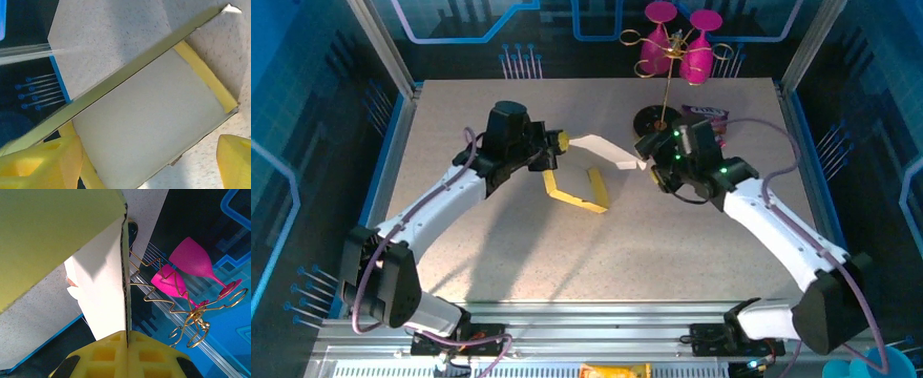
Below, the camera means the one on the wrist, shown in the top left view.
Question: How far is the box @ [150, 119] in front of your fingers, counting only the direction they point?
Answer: 15.3 centimetres

